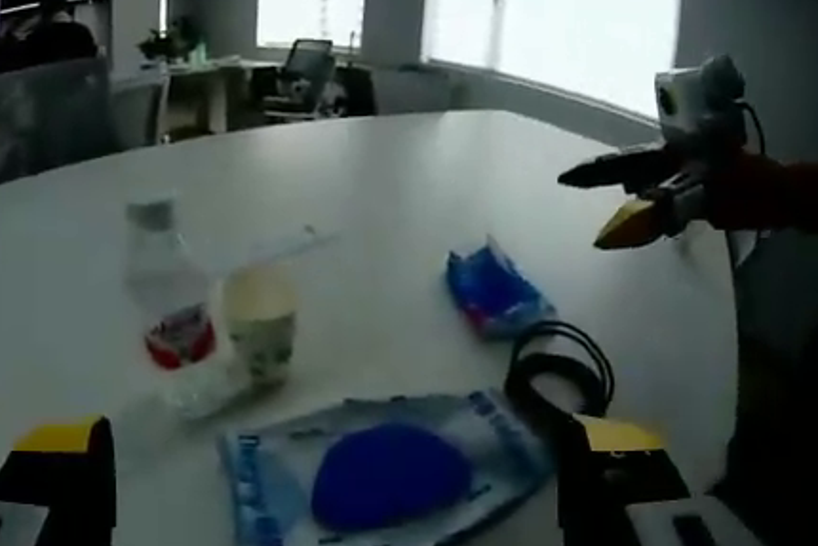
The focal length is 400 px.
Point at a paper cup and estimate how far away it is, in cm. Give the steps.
Location: (257, 293)
Edge pixels: (230, 332), (294, 320)
Apparent size = √((294 − 230)² + (332 − 320)²) = 65 px
Real size ≈ 4.7 cm
Distance from the camera = focal length × real size ÷ apparent size = 400 × 4.7 ÷ 65 = 28.9 cm
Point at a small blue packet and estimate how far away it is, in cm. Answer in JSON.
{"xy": [499, 301], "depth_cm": 39.7}
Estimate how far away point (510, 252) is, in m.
0.50
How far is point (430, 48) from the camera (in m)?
2.64
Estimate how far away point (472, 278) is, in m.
0.43
